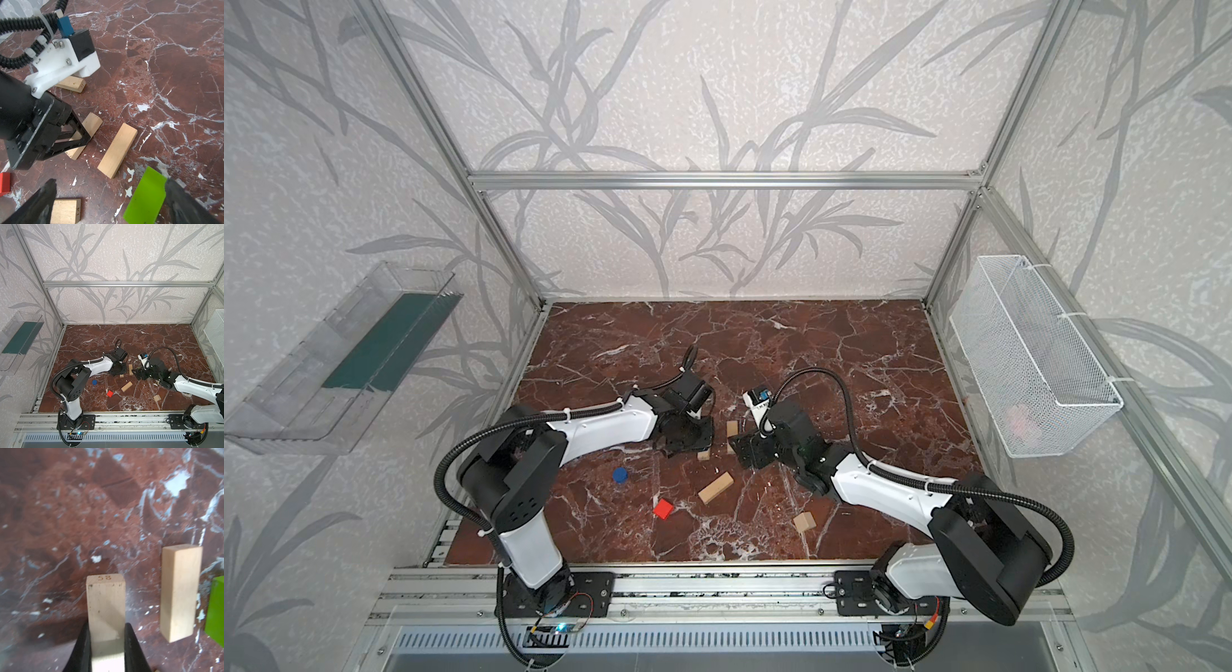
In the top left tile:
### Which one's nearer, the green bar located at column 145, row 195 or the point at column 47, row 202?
the point at column 47, row 202

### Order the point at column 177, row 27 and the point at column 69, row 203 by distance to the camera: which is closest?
the point at column 69, row 203

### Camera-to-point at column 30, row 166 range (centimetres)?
10.9 centimetres

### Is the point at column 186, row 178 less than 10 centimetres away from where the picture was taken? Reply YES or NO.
NO

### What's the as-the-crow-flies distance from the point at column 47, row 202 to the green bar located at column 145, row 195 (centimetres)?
10.7 centimetres

